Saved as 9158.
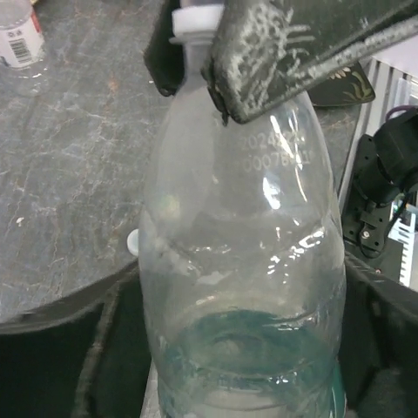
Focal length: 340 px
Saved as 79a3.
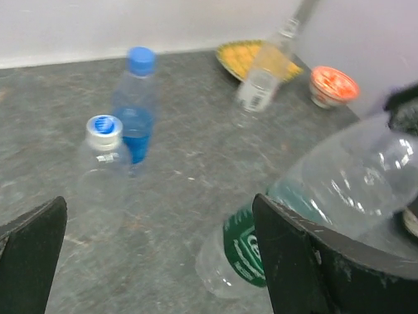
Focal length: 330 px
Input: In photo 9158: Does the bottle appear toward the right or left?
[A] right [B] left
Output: [B]
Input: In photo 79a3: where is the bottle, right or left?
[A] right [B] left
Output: [B]
